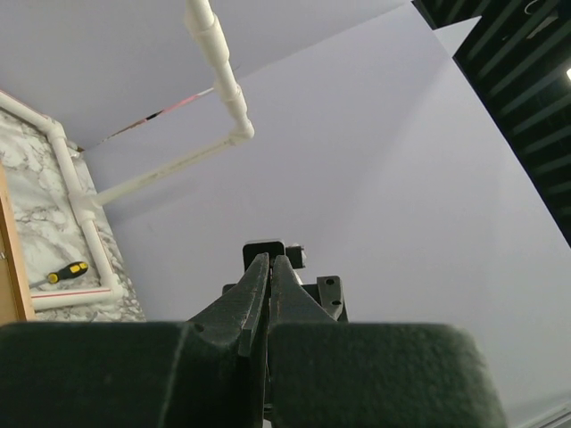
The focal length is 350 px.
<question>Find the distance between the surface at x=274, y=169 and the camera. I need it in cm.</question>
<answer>About 86.2 centimeters from the camera.</answer>
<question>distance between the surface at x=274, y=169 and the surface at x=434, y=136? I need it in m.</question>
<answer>Around 0.400 meters, point to point.</answer>
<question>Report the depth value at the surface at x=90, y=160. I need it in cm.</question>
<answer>It's about 89.0 centimeters away.</answer>
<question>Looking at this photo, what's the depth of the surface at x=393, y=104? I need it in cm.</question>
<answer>It's 87.6 centimeters away.</answer>
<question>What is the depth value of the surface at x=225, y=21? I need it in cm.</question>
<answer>It's roughly 71.2 centimeters from the lens.</answer>
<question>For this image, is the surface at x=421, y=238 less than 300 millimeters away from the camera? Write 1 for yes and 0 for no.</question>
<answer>0</answer>
